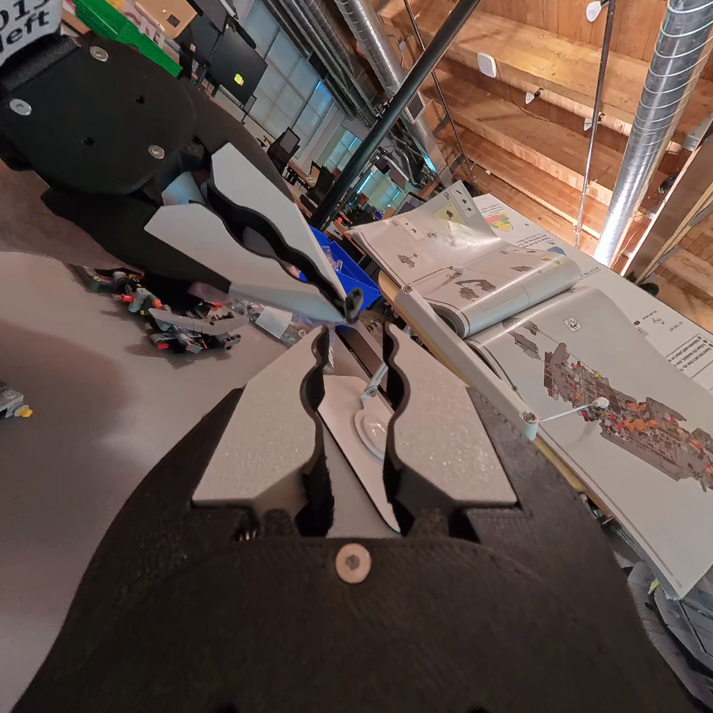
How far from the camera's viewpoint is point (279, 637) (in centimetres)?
4.2

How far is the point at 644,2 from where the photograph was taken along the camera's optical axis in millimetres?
2314

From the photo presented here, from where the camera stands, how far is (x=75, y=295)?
25.9cm

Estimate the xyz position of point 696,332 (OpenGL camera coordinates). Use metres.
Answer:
(0.408, 0.029, -0.359)

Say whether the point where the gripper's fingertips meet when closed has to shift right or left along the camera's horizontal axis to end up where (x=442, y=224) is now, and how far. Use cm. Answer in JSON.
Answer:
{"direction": "right", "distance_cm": 13.0}

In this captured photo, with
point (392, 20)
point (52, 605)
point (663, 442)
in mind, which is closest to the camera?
point (52, 605)

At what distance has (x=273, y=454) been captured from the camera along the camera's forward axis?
72 mm

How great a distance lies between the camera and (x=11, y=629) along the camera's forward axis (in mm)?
123

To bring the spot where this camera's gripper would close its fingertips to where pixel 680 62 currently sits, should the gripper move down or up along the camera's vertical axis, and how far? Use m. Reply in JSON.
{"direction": "up", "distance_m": 1.631}

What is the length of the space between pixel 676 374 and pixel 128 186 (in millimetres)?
482

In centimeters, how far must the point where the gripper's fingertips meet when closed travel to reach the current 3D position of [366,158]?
105.6

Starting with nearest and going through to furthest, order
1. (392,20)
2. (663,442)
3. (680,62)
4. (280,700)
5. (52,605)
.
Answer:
1. (280,700)
2. (52,605)
3. (663,442)
4. (680,62)
5. (392,20)

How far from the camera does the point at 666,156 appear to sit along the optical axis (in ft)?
10.263

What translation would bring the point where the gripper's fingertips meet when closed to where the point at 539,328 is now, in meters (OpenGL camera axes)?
(0.199, 0.016, -0.175)

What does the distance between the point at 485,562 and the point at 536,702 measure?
1.5cm

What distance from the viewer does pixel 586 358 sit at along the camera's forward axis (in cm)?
31.7

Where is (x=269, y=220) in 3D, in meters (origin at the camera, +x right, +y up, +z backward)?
(-0.045, 0.070, -0.155)

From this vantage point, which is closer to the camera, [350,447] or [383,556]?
[383,556]

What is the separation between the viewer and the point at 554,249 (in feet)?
1.464

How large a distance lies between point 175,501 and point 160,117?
0.161 metres

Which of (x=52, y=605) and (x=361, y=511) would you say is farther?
(x=361, y=511)

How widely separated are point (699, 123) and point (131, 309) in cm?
412.2

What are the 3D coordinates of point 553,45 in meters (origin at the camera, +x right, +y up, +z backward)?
(1.993, 3.149, -3.033)

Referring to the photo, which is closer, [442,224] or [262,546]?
[262,546]

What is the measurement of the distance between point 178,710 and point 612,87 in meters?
4.389

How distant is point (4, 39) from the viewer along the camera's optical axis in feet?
0.331
